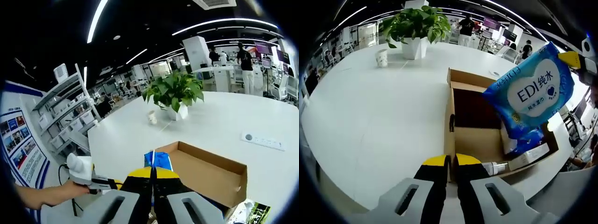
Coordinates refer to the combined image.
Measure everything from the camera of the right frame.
Identify the one closer to the camera: the white tabletop near (378,112) or pixel (420,84).

white tabletop near (378,112)

how far is the blue wipes pack near (530,93) from the white tabletop near (378,112) in real life
(in cm) Leave out the unit.

33.6

quick q: the open shoe box near (472,140) farther from cam than the blue wipes pack near (530,93)? (yes/no)

Yes

